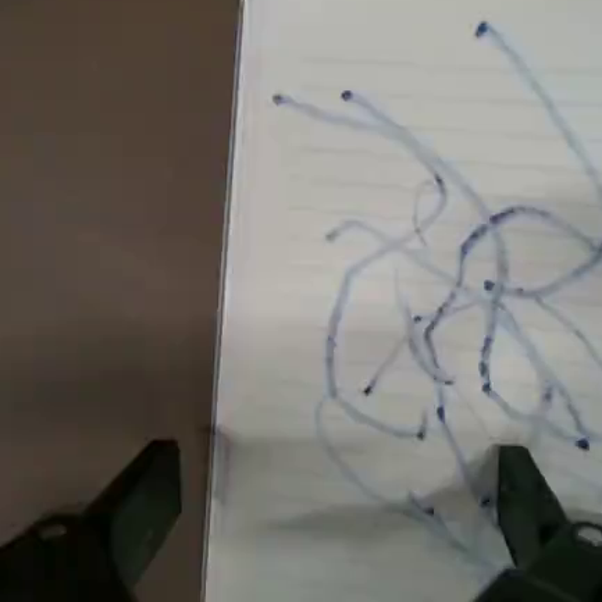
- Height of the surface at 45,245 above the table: 0.00 metres.
